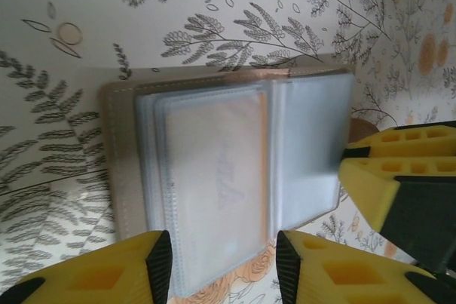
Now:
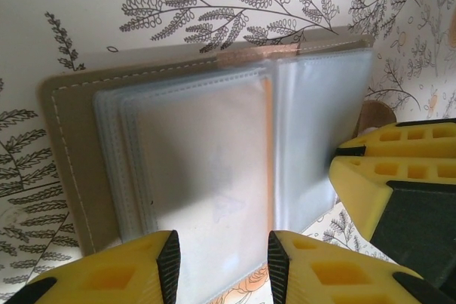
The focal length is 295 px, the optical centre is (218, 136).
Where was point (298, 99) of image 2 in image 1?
[292, 112]
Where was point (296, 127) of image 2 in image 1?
[291, 135]
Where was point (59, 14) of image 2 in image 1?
[122, 45]
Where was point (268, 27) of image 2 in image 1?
[268, 56]
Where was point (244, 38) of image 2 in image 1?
[250, 63]
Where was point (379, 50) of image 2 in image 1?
[358, 76]
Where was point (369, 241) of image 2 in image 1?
moved
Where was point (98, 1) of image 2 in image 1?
[148, 36]
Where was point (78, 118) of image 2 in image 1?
[129, 119]
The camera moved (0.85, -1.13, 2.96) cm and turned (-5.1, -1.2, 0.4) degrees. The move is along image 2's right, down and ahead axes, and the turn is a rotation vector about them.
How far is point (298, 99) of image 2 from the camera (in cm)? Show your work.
Same point in image 1: (292, 112)
Lens distortion: small
With the camera's turn undone = (292, 112) rotated by (5.1, 1.2, -0.4) degrees = (299, 85)
Parallax in y = 85 - 99 = -14 px
Pixels from centre = 85 - 136 = -51 px
Depth = (focal length × move down - pixels from centre × move ahead) / parallax = (295 × (-1.13) - (-51) × 2.96) / (-14) = (-333.35 - (-150.96)) / (-14) = -182.39 / (-14) = 13.0 cm
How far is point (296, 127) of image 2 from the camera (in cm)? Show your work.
Same point in image 1: (291, 135)
Lens distortion: small
With the camera's turn undone = (291, 135) rotated by (5.1, 1.2, -0.4) degrees = (298, 108)
Parallax in y = 108 - 127 = -19 px
Pixels from centre = 108 - 136 = -28 px
Depth = (focal length × move down - pixels from centre × move ahead) / parallax = (295 × (-1.13) - (-28) × 2.96) / (-19) = (-333.35 - (-82.88)) / (-19) = -250.47 / (-19) = 13.2 cm
